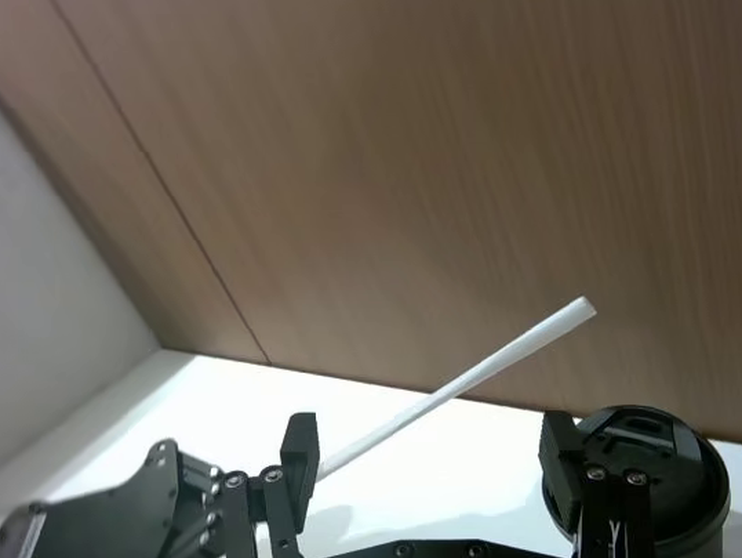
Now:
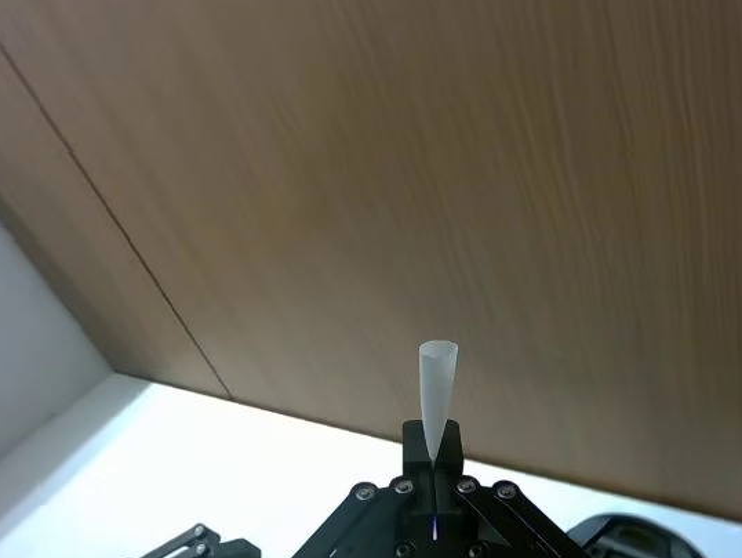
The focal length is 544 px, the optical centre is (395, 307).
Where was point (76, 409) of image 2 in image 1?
[126, 381]
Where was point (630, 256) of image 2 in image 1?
[637, 168]
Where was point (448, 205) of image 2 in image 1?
[468, 135]
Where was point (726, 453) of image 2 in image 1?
[739, 372]
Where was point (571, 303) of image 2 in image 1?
[584, 224]
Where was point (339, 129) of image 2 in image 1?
[370, 70]
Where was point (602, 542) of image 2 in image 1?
[607, 430]
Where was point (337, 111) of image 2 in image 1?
[367, 53]
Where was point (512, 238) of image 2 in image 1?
[527, 162]
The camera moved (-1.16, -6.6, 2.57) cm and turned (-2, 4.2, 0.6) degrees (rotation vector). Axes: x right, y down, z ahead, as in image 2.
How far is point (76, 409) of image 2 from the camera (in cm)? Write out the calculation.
Match in image 1: (126, 381)
Lens distortion: small
With the camera's turn undone = (126, 381) rotated by (2, -4.2, -0.6) degrees = (76, 367)
Disparity in y = 367 - 409 = -42 px
Pixels from centre = 367 - 307 = 60 px
Depth = (focal length · move down - pixels from centre · move ahead) / disparity = (544 · (-6.6) - 60 · 2.57) / (-42) = (-3590.4 - 154.2) / (-42) = -3744.6 / (-42) = 89.2 cm
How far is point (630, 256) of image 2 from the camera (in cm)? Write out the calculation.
Match in image 1: (637, 168)
Lens distortion: small
With the camera's turn undone = (637, 168) rotated by (2, -4.2, -0.6) degrees = (591, 150)
Disparity in y = 150 - 256 = -106 px
Pixels from centre = 150 - 307 = -157 px
Depth = (focal length · move down - pixels from centre · move ahead) / disparity = (544 · (-6.6) - (-157) · 2.57) / (-106) = (-3590.4 - (-403.49)) / (-106) = -3186.91 / (-106) = 30.1 cm
